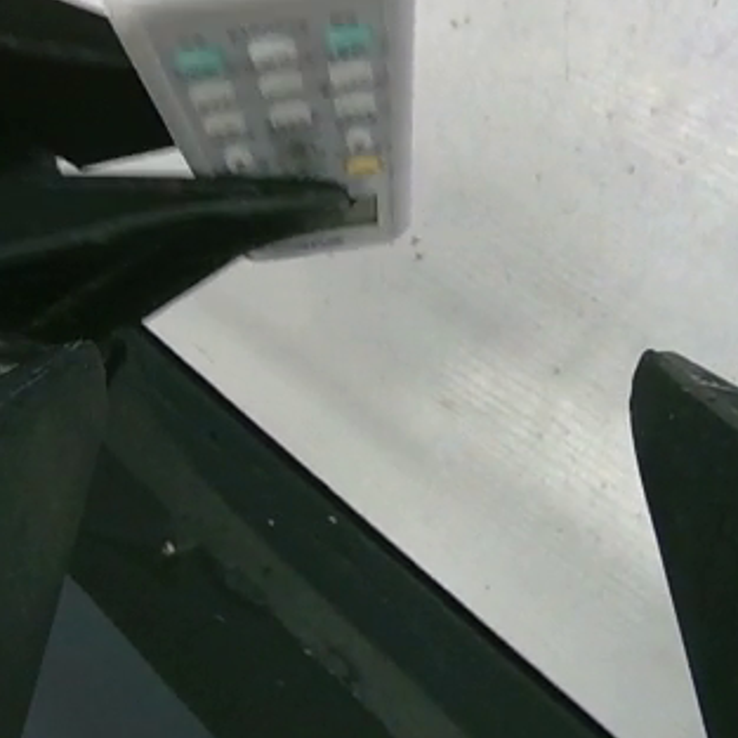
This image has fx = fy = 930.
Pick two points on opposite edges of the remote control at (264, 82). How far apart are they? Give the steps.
Actual span ≈ 4.7 cm
Edge pixels: (151, 96), (411, 66)
Span in pixels = √((411 - 151)² + (96 - 66)²) = 262 px
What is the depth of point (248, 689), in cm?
44.3
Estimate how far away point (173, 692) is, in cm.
46.4
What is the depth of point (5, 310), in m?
0.199
